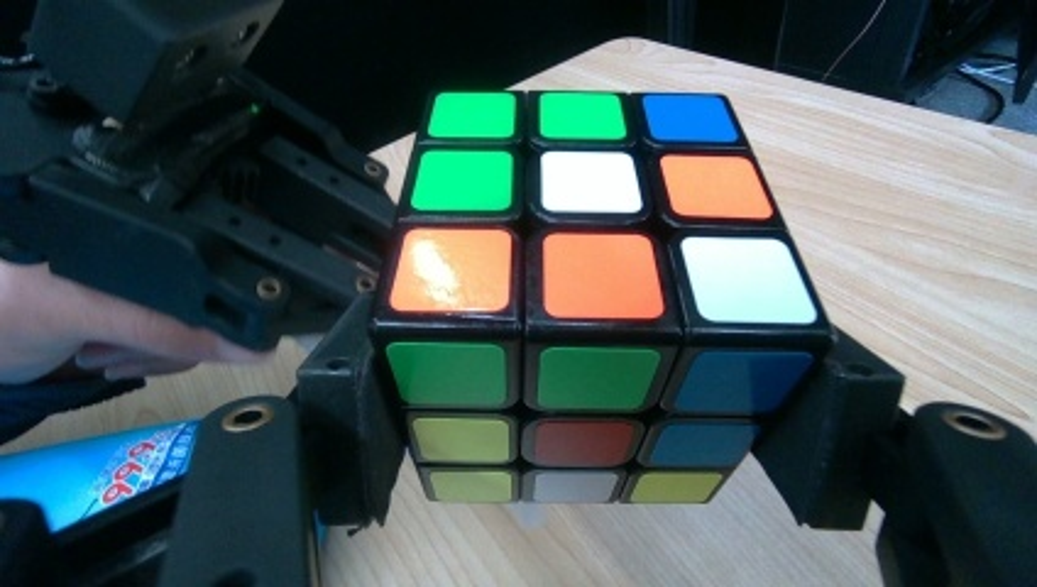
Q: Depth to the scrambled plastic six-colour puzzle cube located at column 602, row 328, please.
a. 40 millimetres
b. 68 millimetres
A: b
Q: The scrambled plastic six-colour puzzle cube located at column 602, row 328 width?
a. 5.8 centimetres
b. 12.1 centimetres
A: a
